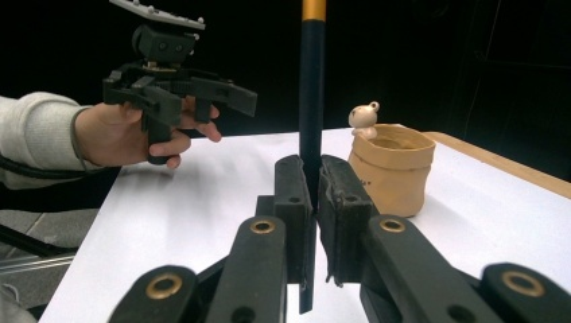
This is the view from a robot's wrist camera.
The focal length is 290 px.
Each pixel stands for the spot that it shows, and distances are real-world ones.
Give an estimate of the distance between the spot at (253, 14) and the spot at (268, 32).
6.5 centimeters
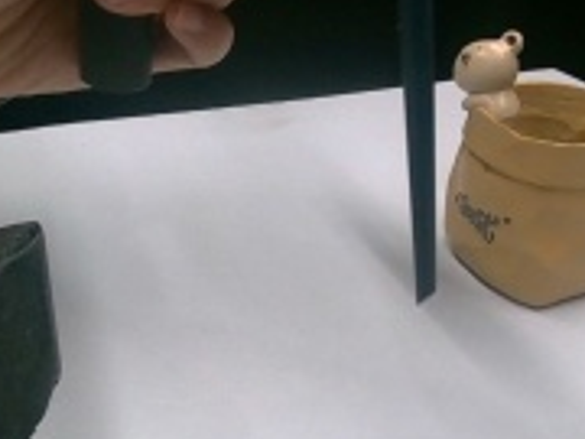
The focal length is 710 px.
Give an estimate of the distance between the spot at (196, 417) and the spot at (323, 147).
24.4 centimeters
